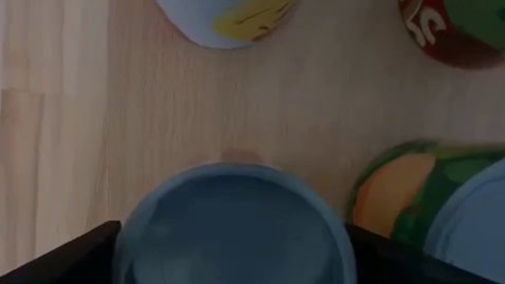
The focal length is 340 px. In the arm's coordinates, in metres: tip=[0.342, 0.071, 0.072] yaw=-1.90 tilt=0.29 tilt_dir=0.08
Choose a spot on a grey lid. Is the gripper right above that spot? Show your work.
Grey lid: pixel (235, 269)
Spot straight below the gripper: (238, 241)
Gap right in the image ≈ 0.000 m
Gap up in the image ≈ -0.006 m
Image right, in the arm's axes = (cos(yaw), sin(yaw)) = (cos(-1.90), sin(-1.90)) = (-0.323, -0.946)
Image up, in the arm's axes = (-sin(yaw), cos(yaw)) = (0.946, -0.323)
Move = gap right × image right + gap up × image up = 0.000 × (-0.323, -0.946) + (-0.006) × (0.946, -0.323) = (-0.006, 0.002) m
Target = tip + move = (0.342, 0.071) + (-0.006, 0.002) = (0.336, 0.073) m
Distance to move = √((-0.006)² + 0.002²) = 0.006 m
Lined up (within 0.02 m)? 0.006 < 0.02, so yes
